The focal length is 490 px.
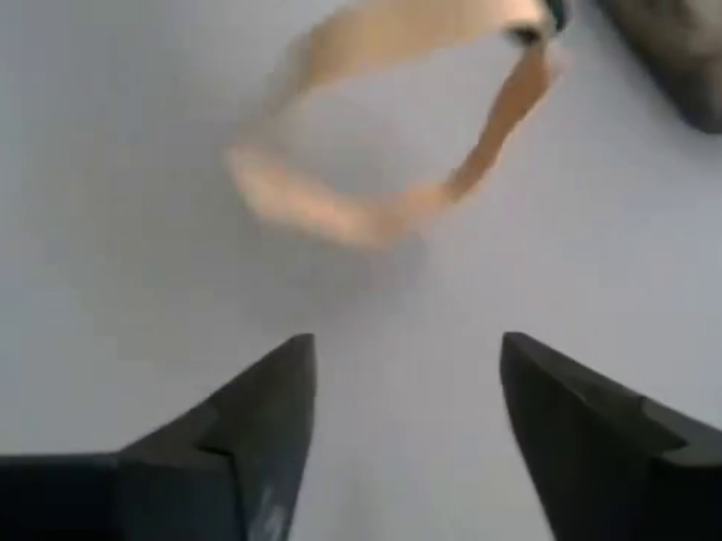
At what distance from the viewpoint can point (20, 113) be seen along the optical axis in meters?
0.26

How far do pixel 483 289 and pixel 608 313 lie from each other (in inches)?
2.57

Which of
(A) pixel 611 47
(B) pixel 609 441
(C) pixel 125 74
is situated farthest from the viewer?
(A) pixel 611 47

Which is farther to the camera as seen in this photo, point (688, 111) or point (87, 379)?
point (688, 111)

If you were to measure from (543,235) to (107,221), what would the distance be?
0.22 meters

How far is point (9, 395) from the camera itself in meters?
0.21

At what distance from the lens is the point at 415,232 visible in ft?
0.83

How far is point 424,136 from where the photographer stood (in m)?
0.28

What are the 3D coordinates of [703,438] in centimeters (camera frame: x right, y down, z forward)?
(4.5, 2.2, 6.3)

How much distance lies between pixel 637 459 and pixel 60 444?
221 mm

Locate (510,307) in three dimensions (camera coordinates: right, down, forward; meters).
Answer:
(0.075, 0.018, 0.243)

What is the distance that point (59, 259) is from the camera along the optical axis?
9.18 inches

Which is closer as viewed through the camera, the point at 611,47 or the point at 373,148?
the point at 373,148

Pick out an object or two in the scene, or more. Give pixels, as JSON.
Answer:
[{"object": "single rubber band", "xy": [388, 126]}]

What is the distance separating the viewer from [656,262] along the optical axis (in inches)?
10.21

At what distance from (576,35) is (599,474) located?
0.32 metres

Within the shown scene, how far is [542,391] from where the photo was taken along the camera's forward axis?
86mm

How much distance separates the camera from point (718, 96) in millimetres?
279
